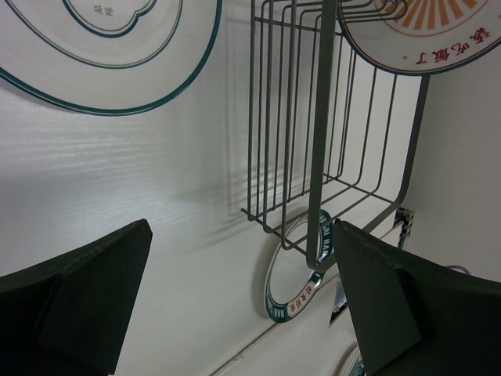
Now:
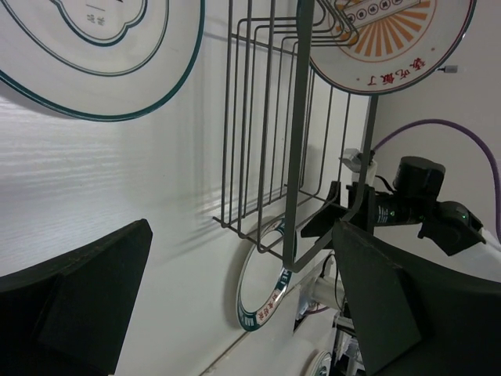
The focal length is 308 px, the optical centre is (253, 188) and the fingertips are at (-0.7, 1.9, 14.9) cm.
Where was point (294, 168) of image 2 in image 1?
[317, 164]
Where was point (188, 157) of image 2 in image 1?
[211, 149]
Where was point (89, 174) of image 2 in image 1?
[105, 167]
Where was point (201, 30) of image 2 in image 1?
[219, 15]
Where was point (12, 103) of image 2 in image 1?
[22, 101]
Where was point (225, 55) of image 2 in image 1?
[249, 39]
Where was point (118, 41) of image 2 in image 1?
[128, 32]
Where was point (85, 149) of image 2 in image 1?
[99, 143]
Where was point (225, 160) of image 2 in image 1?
[250, 152]
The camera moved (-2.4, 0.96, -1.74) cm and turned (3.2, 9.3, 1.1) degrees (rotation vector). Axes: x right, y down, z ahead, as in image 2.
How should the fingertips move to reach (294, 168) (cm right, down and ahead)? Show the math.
Match in image 1: (317, 164)
Lens distortion: small
Corrected for the turn = (317, 164) rotated by (-3.2, -9.3, -1.1) degrees = (266, 181)
Parallax in x = 266 - 294 = -28 px
Pixels from centre = 266 - 253 = 13 px
Depth = (focal length * move right - pixels from centre * move ahead) / parallax = (308 * (-2.4) - 13 * (-1.74)) / (-28) = (-739.2 - (-22.62)) / (-28) = -716.58 / (-28) = 25.6 cm
Right of the camera = (x - centre x) * depth / focal length = (294 - 253) * 25.6 / 308 = 3.4 cm
Down from the camera = (y - centre y) * depth / focal length = (168 - 188) * 25.6 / 308 = -1.7 cm
Offset = (right, down, depth) - fingertips = (3.4, -1.7, 25.6) - (-0.7, 1.9, 14.9) = (4.1, -3.6, 10.7) cm
Would the fingertips close on that exact spot? no
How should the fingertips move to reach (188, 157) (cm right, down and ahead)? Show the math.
Match in image 1: (211, 149)
Lens distortion: small
Corrected for the turn = (211, 149) rotated by (-3.2, -9.3, -1.1) degrees = (158, 167)
Parallax in x = 158 - 188 = -30 px
Pixels from centre = 158 - 253 = -95 px
Depth = (focal length * move right - pixels from centre * move ahead) / parallax = (308 * (-2.4) - (-95) * (-1.74)) / (-30) = (-739.2 - 165.3) / (-30) = -904.5 / (-30) = 30.1 cm
Right of the camera = (x - centre x) * depth / focal length = (188 - 253) * 30.1 / 308 = -6.4 cm
Down from the camera = (y - centre y) * depth / focal length = (157 - 188) * 30.1 / 308 = -3.0 cm
Offset = (right, down, depth) - fingertips = (-6.4, -3.0, 30.1) - (-0.7, 1.9, 14.9) = (-5.7, -4.9, 15.2) cm
Would the fingertips close on that exact spot? no
